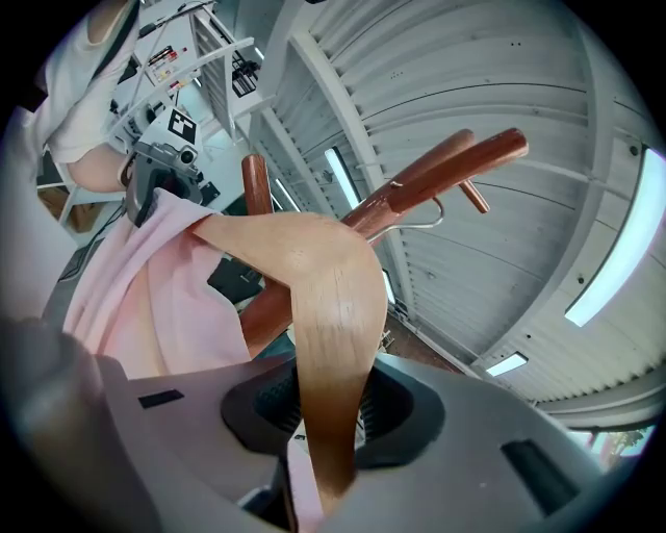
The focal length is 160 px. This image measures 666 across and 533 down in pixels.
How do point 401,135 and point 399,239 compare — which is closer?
point 401,135

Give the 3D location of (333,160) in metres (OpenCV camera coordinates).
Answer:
(-0.008, -1.242, 1.604)

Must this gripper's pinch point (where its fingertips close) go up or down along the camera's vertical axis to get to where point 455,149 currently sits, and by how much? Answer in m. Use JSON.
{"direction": "up", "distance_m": 0.192}

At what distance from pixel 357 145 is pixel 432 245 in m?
1.513

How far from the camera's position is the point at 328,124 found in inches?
63.23

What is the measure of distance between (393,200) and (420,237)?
2197mm

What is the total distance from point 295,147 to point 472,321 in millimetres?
4504

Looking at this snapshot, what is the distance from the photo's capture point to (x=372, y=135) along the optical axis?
1.336 meters

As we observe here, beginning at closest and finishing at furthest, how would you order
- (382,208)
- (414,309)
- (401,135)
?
(382,208) < (401,135) < (414,309)

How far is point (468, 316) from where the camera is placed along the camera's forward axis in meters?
2.074

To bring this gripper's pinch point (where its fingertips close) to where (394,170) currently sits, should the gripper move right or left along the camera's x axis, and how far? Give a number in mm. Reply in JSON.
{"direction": "right", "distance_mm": 670}

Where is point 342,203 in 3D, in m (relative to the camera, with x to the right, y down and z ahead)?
(0.174, -1.304, 3.017)

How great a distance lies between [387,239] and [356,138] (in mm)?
1479

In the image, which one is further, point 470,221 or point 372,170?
point 372,170

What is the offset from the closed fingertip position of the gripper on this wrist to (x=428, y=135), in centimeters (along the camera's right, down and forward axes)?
(77.6, -113.8, 83.2)

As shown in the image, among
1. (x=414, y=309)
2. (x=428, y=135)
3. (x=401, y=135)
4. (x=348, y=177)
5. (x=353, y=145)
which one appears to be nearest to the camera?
(x=428, y=135)

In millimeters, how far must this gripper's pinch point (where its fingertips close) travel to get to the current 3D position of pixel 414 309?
4117

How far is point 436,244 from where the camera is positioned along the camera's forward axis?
1788mm

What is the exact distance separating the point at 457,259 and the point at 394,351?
3312 mm

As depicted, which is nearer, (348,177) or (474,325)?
(348,177)

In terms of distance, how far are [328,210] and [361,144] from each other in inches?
89.80

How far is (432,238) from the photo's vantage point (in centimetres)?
178.7

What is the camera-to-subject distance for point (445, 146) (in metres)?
0.133

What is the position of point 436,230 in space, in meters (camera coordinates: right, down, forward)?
(1.208, -0.445, 1.635)

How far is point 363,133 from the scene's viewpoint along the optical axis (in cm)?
132.9

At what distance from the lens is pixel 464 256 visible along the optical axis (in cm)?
151.1

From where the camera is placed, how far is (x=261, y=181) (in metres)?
0.101
